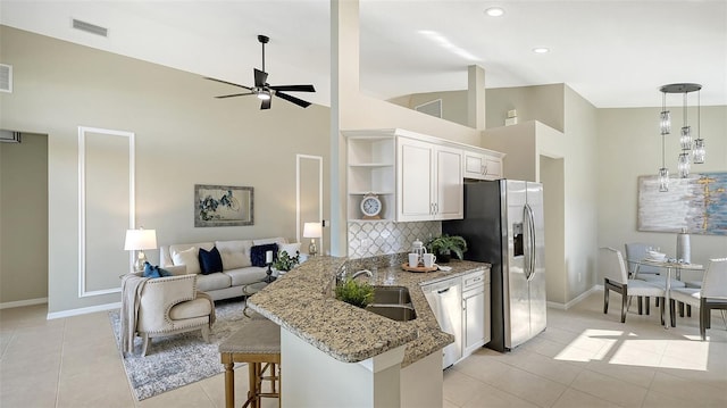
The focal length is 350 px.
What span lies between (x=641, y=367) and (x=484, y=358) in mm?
1405

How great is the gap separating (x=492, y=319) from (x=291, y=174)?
458cm

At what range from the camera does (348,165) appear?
10.2 ft

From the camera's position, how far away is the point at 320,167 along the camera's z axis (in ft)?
23.6

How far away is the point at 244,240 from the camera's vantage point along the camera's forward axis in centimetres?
606

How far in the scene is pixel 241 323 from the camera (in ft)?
14.4

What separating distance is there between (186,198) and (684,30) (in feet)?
21.4

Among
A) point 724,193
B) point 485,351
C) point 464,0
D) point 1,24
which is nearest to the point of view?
point 464,0

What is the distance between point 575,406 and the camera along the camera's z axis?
8.59 ft

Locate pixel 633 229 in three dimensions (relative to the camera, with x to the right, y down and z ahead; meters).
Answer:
(4.65, 0.43, 5.96)

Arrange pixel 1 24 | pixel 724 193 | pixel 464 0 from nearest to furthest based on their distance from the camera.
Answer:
pixel 464 0, pixel 1 24, pixel 724 193

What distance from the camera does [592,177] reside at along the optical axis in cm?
600

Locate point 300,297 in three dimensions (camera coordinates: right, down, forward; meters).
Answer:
(-0.29, 0.43, 1.61)

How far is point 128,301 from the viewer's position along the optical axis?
3.49 m

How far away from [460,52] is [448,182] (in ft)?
5.84

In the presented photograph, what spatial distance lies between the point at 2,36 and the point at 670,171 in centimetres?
975

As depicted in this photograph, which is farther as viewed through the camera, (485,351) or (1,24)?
(1,24)

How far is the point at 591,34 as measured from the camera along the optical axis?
349 centimetres

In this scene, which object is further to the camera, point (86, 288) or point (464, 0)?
point (86, 288)

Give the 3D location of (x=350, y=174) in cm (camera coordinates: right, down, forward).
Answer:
(-12, -27, 313)

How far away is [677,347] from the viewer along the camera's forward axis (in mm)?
3666

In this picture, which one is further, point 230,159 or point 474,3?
point 230,159

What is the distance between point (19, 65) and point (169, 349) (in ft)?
13.4
